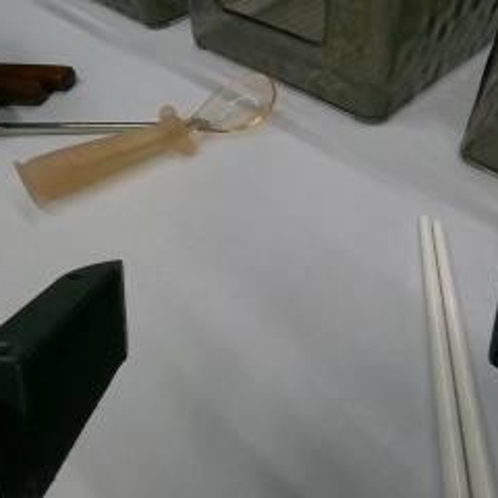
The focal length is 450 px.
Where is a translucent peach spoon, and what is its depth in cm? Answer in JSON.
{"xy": [69, 169], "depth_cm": 20.5}
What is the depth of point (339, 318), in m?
0.157
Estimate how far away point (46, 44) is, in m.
0.315
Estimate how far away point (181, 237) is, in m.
0.187
